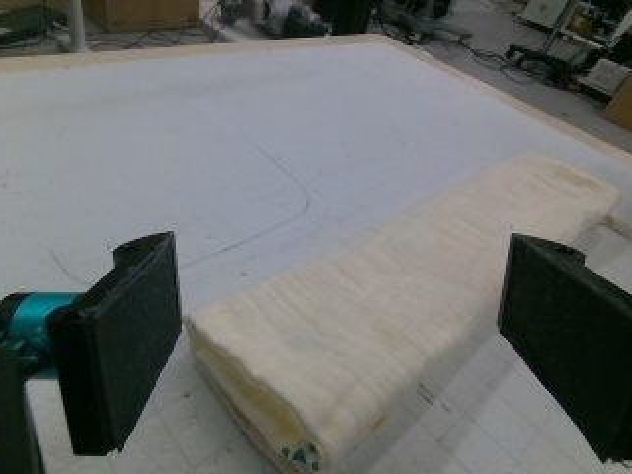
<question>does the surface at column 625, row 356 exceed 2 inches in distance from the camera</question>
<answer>yes</answer>
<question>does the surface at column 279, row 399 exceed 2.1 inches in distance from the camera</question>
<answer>yes</answer>
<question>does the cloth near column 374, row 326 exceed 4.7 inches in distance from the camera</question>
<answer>yes</answer>
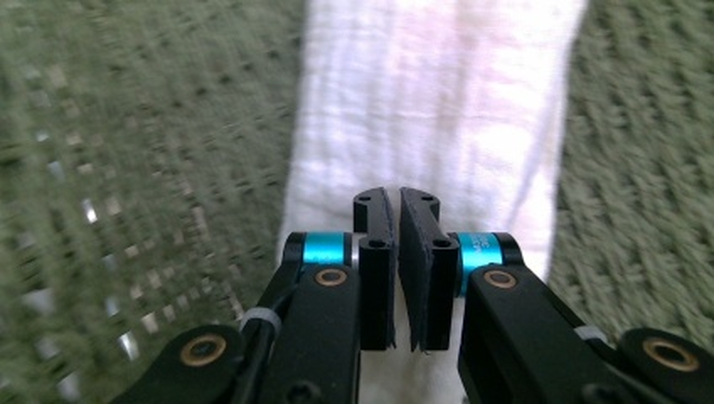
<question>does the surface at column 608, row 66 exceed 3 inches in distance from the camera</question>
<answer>yes</answer>
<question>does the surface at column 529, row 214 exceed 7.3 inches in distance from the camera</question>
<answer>no</answer>
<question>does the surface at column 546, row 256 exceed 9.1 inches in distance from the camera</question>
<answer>no</answer>
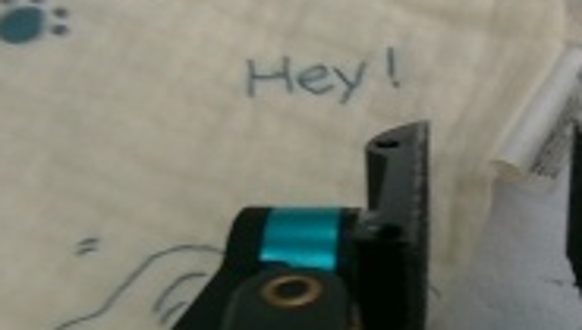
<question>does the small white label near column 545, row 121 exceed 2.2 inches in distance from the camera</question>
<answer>yes</answer>
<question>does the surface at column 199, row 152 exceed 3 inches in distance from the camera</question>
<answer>yes</answer>
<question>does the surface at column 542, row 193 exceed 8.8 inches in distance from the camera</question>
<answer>no</answer>
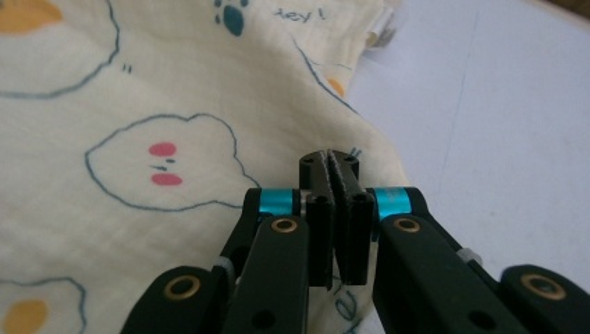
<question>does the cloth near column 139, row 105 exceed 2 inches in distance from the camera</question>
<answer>yes</answer>
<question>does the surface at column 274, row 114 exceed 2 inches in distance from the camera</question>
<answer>yes</answer>
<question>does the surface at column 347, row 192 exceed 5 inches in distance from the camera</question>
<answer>no</answer>
